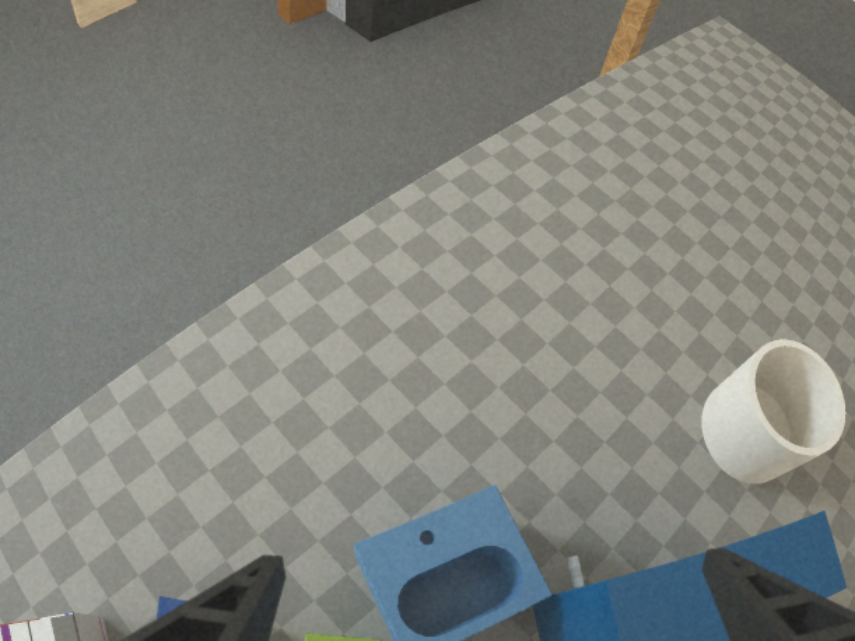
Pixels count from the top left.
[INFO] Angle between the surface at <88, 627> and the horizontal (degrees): 90 degrees
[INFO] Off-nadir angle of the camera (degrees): 30 degrees
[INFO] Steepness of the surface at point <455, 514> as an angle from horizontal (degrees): 0 degrees
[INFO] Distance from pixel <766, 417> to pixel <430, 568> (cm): 24 cm
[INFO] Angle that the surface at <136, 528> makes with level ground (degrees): 0 degrees
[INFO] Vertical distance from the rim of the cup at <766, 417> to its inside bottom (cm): 5 cm
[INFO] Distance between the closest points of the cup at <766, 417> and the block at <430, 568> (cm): 14 cm
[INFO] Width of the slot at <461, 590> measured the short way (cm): 3 cm
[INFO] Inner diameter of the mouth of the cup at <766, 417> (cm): 6 cm
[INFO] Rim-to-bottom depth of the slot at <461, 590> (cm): 3 cm
